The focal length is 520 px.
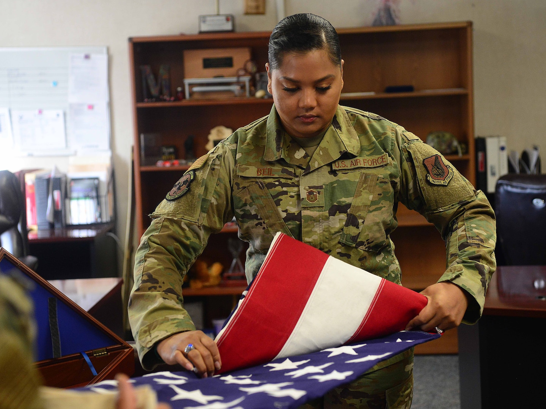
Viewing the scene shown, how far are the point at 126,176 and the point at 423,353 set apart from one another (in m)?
2.40

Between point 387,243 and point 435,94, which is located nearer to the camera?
point 387,243

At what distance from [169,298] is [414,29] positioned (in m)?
2.72

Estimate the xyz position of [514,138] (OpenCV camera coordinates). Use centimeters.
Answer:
(170, -46, 359)

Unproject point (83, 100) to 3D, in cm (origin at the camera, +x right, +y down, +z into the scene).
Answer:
(-135, -74, 370)

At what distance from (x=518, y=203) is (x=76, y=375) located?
2.17 meters

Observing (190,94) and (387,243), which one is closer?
(387,243)

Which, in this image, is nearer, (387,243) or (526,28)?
(387,243)

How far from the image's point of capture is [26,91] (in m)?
3.71

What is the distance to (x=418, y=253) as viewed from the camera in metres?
3.65

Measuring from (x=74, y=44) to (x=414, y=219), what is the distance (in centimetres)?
266

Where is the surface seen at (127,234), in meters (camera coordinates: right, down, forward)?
(-0.99, 0.20, 3.55)

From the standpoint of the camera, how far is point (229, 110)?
365cm

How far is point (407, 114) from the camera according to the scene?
11.7ft

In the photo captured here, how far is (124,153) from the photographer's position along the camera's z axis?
3.76m

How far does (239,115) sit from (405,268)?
1614 millimetres

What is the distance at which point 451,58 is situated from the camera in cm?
347

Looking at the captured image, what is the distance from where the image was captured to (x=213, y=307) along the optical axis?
12.3ft

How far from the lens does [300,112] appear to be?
1.19 meters

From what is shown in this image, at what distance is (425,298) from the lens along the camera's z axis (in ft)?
3.37

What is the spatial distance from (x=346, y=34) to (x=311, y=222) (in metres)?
2.50
